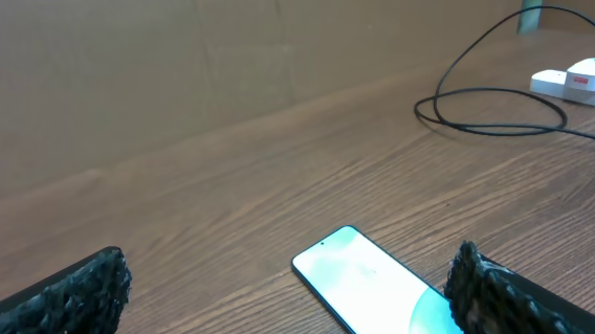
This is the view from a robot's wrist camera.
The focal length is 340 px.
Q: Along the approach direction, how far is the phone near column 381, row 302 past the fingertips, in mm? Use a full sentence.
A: The remaining forward travel before the fingers are even with the phone near column 381, row 302 is 114 mm.
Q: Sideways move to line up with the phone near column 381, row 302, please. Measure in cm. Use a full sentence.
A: The lateral offset of the phone near column 381, row 302 from the gripper fingertips is 6.8 cm right.
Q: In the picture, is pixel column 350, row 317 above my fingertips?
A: No.
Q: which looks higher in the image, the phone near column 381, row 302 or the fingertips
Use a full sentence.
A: The fingertips are higher in the image.
